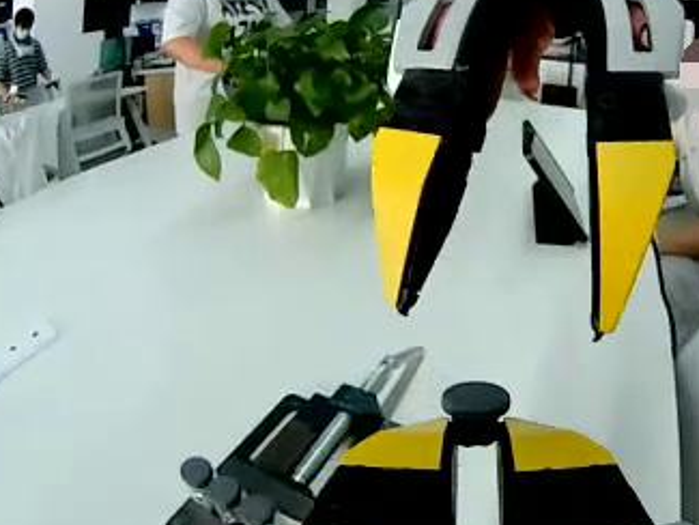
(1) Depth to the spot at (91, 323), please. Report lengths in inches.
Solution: around 17.6 in
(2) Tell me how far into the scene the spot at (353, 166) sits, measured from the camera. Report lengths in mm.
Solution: around 875 mm
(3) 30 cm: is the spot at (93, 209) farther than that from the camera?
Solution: yes
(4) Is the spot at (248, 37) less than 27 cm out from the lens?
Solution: no
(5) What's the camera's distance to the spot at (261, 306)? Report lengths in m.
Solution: around 0.469 m
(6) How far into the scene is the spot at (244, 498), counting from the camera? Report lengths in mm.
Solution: around 209 mm
